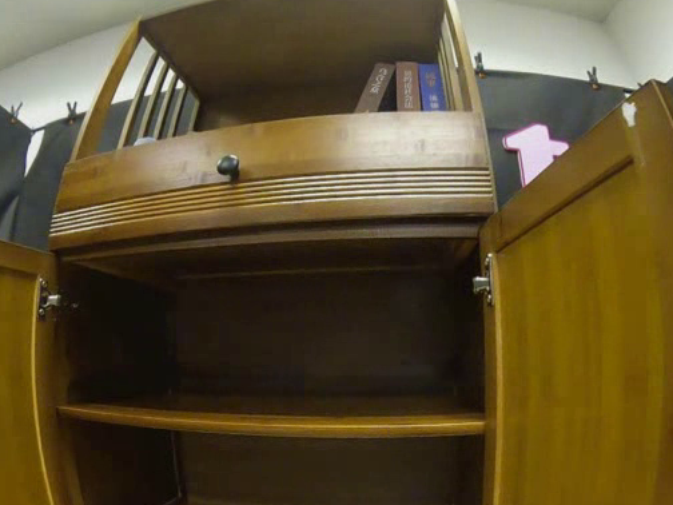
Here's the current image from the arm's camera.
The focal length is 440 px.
1. Which of the dark knob at (229,167) and the surface at (152,131) is at the front, depth-wise?
A: the surface at (152,131)
B: the dark knob at (229,167)
B
2. Can you tell how far the brown shoe cabinet at (275,191) is from the camera?
A: 11 in
B: 6 in
C: 20 in
C
3. Checking: how far is the surface at (62,130) from my camera right now?
A: 110 in
B: 162 in
C: 75 in
D: 51 in
D
4. How far back is the surface at (247,469) relative to the surface at (654,406), as seen by the camera?
A: 85 in
B: 25 in
C: 46 in
B
5. distance camera the surface at (290,259)
A: 16 in
B: 25 in
B
6. Find the distance between the surface at (318,22) and the camera.
A: 33 in
B: 21 in
A
7. The surface at (143,313): more than 19 in from the lens or not?
A: No
B: Yes
B
8. Determine the distance from the dark knob at (229,167) to the brown shoe cabinet at (275,191).
A: 3 in
B: 1 in
A
